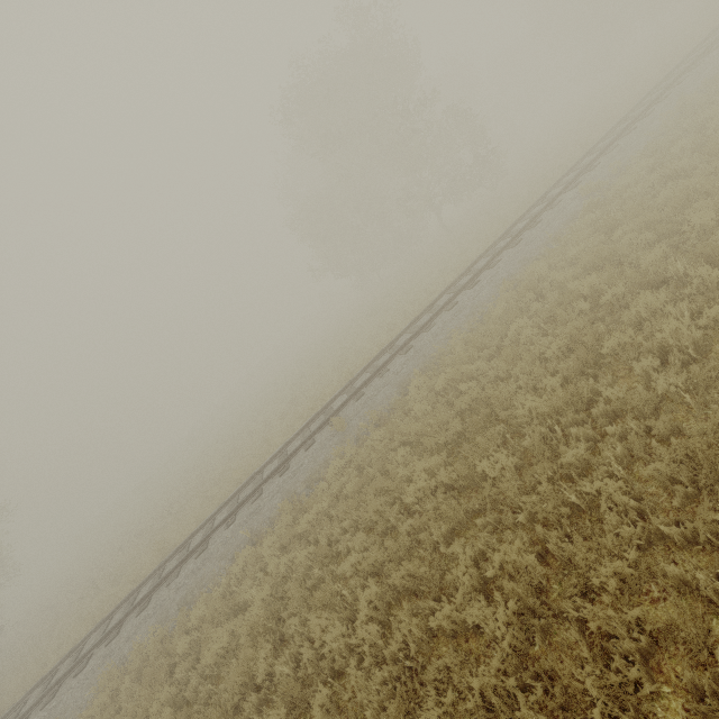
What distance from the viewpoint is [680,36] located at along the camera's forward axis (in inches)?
1086

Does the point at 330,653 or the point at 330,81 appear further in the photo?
the point at 330,81

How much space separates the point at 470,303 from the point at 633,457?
28.4ft

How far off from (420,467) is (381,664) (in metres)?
3.20

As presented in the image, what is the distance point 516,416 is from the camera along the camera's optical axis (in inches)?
272

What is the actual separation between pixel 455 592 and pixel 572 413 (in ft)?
10.7

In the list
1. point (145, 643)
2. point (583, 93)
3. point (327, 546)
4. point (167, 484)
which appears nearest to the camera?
point (327, 546)

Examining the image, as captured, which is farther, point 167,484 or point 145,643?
point 167,484

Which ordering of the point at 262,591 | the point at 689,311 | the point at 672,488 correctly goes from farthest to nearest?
the point at 262,591 → the point at 689,311 → the point at 672,488

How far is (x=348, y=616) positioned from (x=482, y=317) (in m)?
9.18

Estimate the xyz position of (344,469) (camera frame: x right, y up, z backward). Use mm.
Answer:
(-435, -3140, -10305)

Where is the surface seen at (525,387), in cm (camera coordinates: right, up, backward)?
(348, -58, -755)

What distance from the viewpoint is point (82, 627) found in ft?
48.9

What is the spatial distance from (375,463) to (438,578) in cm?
385

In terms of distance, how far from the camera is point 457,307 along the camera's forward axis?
1320 cm

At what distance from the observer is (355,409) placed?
12438 mm

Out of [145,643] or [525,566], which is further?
[145,643]

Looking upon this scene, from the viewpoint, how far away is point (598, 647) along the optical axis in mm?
3424

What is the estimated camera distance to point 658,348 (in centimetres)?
580

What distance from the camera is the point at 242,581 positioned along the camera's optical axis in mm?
9297
